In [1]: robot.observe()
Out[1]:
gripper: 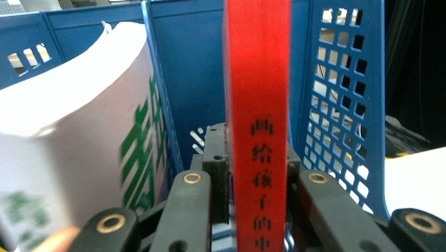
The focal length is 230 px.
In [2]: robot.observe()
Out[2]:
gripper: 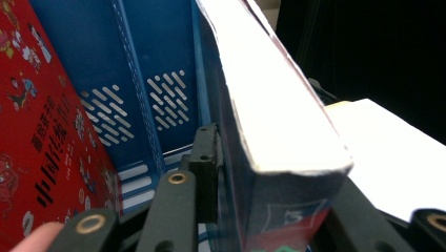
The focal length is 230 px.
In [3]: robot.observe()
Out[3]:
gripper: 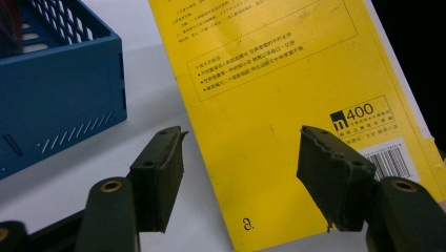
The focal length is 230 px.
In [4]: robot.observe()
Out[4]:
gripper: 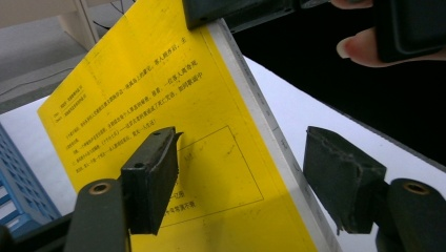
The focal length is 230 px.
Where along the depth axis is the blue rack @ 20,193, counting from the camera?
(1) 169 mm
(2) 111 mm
1
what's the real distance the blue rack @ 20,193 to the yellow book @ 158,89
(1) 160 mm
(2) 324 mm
1
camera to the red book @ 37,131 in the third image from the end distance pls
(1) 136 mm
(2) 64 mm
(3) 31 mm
1
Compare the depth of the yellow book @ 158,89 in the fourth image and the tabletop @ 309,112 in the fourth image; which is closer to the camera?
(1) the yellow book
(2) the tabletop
1
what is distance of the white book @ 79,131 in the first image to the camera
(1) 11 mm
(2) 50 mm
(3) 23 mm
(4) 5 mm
2
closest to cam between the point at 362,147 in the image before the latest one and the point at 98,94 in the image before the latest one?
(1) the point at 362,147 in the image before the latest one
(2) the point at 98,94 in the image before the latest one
1
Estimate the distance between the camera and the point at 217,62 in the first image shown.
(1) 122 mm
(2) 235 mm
2
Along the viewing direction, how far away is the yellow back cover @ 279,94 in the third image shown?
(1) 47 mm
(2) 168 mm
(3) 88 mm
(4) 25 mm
2
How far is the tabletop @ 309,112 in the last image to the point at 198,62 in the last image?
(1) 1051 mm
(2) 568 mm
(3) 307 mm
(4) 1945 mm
3
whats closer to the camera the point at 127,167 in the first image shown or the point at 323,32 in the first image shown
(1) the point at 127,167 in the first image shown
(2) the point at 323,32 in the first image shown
1
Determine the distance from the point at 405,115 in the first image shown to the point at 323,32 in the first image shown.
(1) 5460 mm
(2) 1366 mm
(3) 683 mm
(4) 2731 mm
2
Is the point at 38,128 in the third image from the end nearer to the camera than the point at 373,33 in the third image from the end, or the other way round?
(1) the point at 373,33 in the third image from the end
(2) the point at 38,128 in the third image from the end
2
